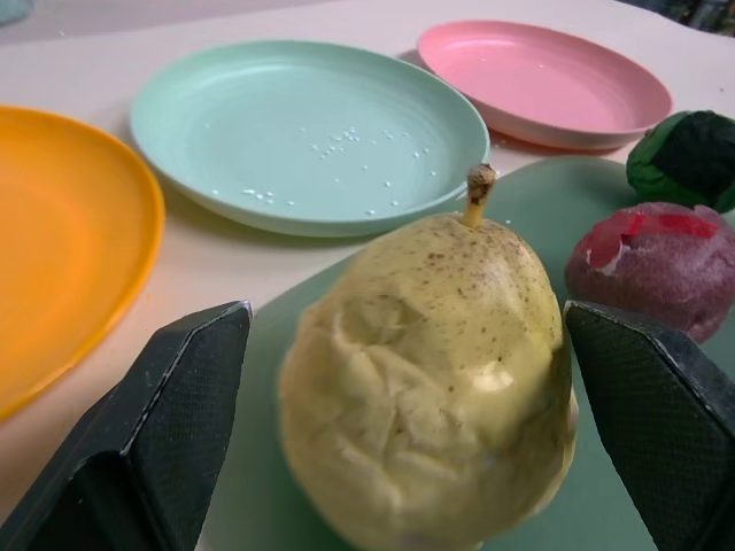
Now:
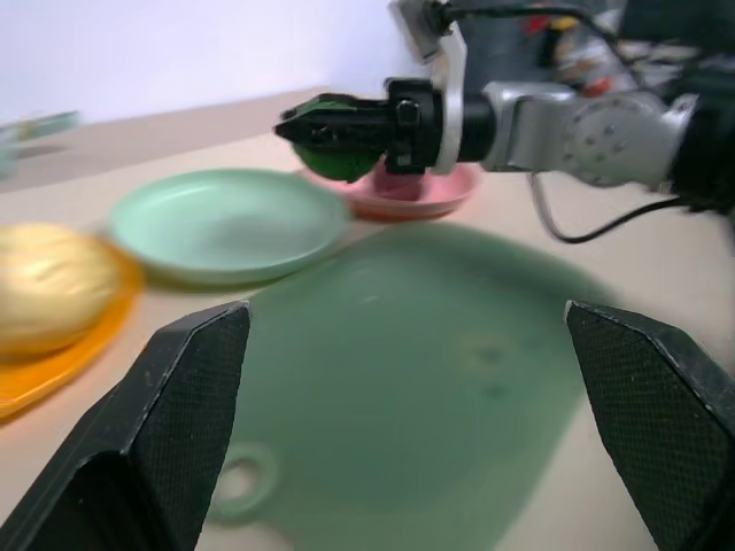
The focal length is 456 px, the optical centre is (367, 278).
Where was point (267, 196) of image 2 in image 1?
[362, 94]
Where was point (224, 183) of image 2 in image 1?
[304, 65]
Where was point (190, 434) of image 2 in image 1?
on the gripper
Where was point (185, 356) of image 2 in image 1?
on the gripper
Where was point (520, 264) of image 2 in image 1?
out of view
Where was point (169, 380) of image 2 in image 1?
on the gripper
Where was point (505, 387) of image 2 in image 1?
out of view
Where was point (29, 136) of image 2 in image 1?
out of view
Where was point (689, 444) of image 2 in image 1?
on the gripper
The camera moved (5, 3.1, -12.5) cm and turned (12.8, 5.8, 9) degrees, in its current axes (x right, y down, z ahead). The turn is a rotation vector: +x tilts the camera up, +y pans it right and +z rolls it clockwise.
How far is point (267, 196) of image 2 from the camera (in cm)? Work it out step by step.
In image 1: (362, 94)
Lens distortion: small
Corrected for the turn = (362, 94) rotated by (-12.8, -5.8, -9) degrees = (298, 209)
Shift in x = 298 - 267 = 31 px
Pixels from centre = 298 - 367 = -69 px
Depth = (focal length * move right - pixels from centre * move ahead) / shift = (456 * 5 - (-69) * (-12.5)) / 31 = (2280 - 862.5) / 31 = 1417.5 / 31 = 45.7 cm
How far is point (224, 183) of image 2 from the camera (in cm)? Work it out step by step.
In image 1: (304, 65)
Lens distortion: small
Corrected for the turn = (304, 65) rotated by (-12.8, -5.8, -9) degrees = (239, 191)
Shift in x = 239 - 224 = 15 px
Pixels from centre = 239 - 367 = -128 px
Depth = (focal length * move right - pixels from centre * move ahead) / shift = (456 * 5 - (-128) * (-12.5)) / 15 = (2280 - 1600) / 15 = 680 / 15 = 45.3 cm
